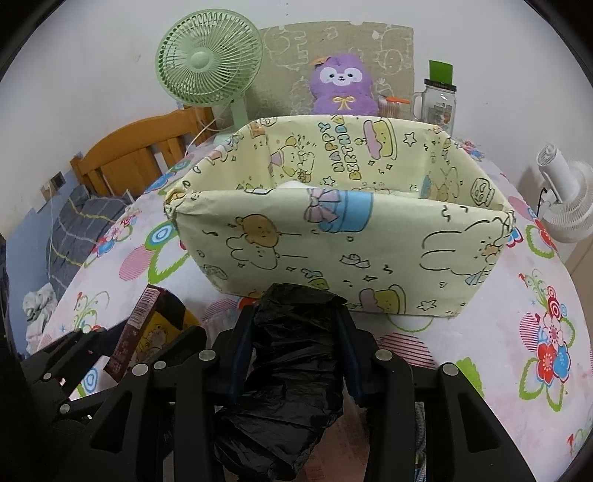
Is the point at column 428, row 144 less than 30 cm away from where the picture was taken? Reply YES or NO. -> YES
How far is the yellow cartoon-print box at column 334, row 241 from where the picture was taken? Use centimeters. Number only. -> 11
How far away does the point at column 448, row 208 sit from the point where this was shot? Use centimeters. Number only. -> 8
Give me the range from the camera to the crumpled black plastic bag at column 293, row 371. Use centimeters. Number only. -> 8
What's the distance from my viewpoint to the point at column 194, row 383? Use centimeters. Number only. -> 6
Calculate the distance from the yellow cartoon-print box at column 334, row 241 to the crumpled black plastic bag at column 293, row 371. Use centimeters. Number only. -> 6
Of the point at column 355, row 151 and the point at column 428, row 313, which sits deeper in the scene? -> point at column 355, row 151
